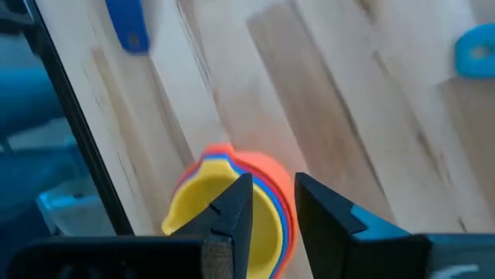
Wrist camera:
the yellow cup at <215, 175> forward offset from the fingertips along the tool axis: 33 millimetres
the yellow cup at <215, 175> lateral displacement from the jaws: left 32 millimetres
